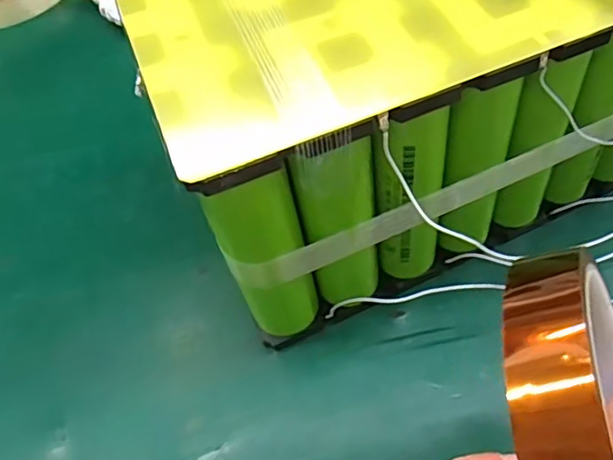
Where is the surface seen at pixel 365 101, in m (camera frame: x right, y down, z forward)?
(0.020, -0.044, 0.190)

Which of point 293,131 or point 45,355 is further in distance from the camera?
point 45,355

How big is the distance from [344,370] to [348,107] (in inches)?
5.97

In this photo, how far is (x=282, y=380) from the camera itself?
0.295 m

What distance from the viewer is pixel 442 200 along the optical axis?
25.6cm

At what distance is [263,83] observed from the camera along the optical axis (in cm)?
20.0

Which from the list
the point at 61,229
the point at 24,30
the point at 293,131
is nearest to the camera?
the point at 293,131

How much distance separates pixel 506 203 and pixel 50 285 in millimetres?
256

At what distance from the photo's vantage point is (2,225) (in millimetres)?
373

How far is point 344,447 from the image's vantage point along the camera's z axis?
0.275 m

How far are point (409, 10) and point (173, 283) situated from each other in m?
0.200

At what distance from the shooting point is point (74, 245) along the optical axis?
0.358 metres

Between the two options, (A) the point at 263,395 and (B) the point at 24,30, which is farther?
(B) the point at 24,30

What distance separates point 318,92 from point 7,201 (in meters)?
0.264

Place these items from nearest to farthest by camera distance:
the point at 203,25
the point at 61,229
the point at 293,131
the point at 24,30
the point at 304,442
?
the point at 293,131 → the point at 203,25 → the point at 304,442 → the point at 61,229 → the point at 24,30

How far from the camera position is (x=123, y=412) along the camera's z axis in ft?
0.985

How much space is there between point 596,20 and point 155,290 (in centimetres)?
26.0

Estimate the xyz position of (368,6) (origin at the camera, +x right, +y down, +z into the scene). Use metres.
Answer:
(0.025, -0.089, 0.218)

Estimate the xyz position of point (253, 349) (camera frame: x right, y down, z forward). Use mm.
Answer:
(-25, 59, 305)

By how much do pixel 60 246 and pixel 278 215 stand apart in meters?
0.190

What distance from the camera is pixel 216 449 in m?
0.282

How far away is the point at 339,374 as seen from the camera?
0.293 meters

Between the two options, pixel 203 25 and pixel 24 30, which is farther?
pixel 24 30
